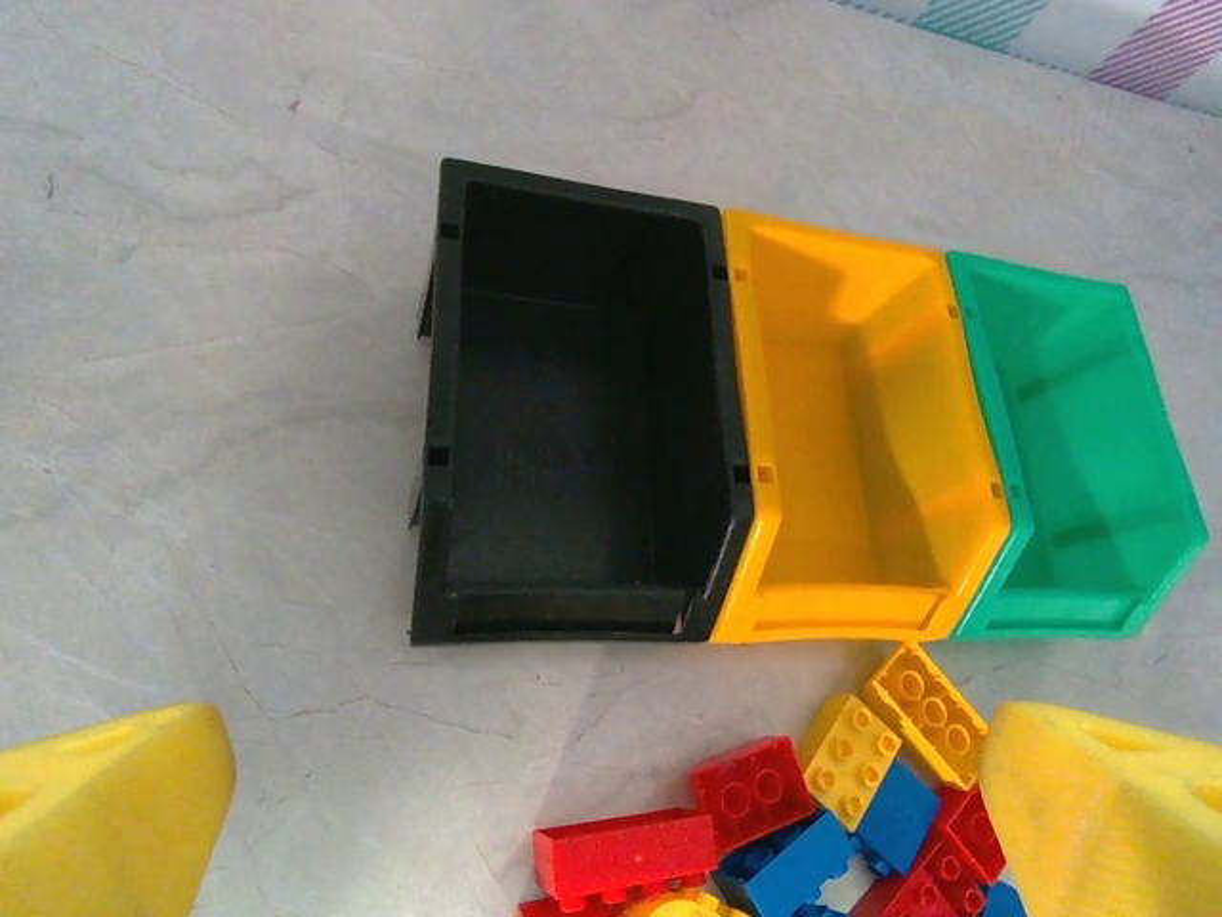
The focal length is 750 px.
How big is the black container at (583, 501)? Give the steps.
Physical size ≈ 18.2 cm
Edge pixels: (582, 184), (582, 637)
Apparent size = 637 - 184 = 453 px
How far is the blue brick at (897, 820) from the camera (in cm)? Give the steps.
Physical size ≈ 4.3 cm
Edge pixels: (874, 866), (920, 778)
Apparent size = √((920 - 874)² + (866 - 778)²) = 99 px
Distance from the camera = focal length · physical size / apparent size = 750 · 4.3 / 99 = 32.6 cm
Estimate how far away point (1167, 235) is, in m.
0.57
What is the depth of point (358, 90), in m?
0.38
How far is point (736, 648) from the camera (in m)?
0.34
